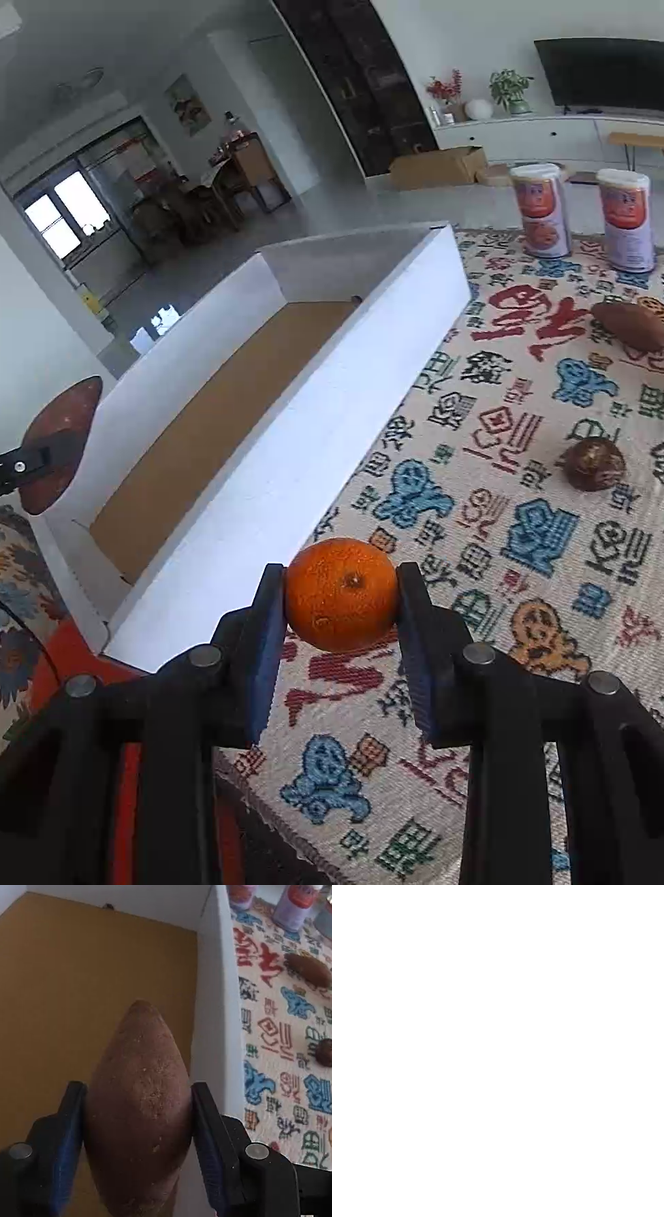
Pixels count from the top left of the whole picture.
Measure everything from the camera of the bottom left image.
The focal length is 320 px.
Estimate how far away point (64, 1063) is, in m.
0.291
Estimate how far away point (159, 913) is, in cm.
46.6
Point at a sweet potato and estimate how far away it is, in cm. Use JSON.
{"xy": [139, 1111], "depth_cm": 8.0}
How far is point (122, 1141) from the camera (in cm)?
8.0
